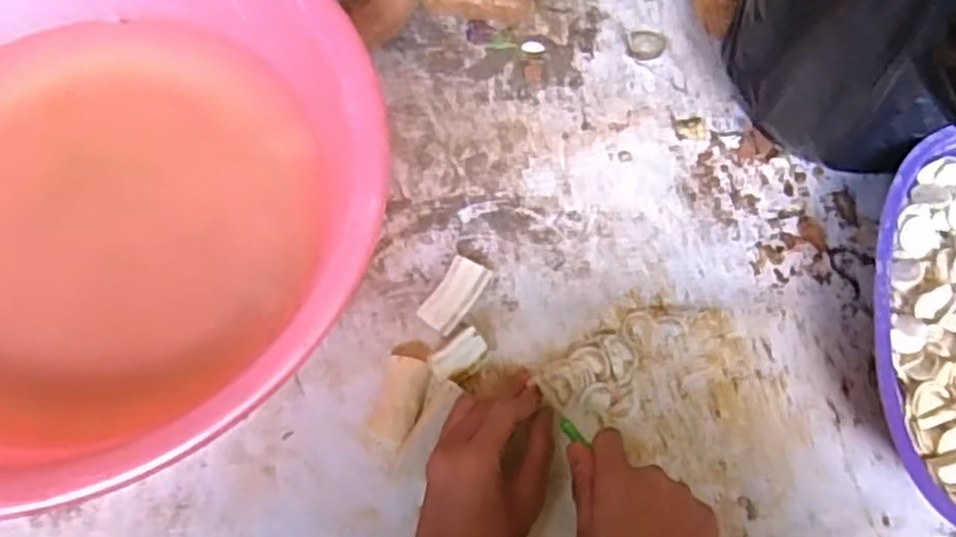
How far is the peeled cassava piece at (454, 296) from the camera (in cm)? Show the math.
Edge pixels: (478, 262), (430, 330)
True size ≈ 6.1 cm
Apparent size = √((478 − 430)² + (330 − 262)²) = 83 px
Focal length ≈ 780 px
Distance from the camera = focal length × true size / apparent size = 780 × 6.1 / 83 = 57.3 cm
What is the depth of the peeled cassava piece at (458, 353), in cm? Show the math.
Edge pixels: (435, 376), (482, 336)
True size ≈ 4.4 cm
Apparent size = √((482 − 435)² + (376 − 336)²) = 62 px
Distance from the camera = focal length × true size / apparent size = 780 × 4.4 / 62 = 55.4 cm
